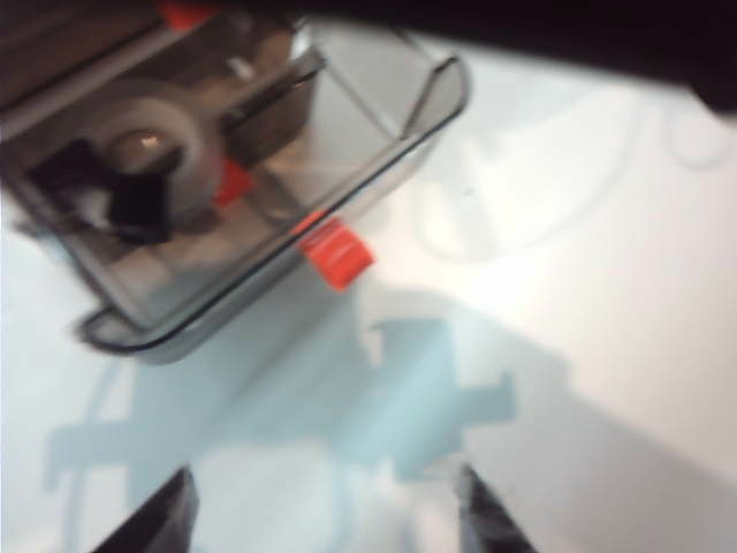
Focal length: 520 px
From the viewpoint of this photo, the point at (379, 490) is twenty-two centimetres away.
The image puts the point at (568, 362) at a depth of twenty-five centimetres.
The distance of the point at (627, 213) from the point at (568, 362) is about nine centimetres.
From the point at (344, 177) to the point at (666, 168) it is nineteen centimetres.
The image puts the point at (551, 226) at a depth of twenty-seven centimetres.
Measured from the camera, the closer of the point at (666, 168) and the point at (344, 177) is the point at (344, 177).
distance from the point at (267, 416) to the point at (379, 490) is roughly six centimetres
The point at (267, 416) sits twenty-two centimetres from the camera.
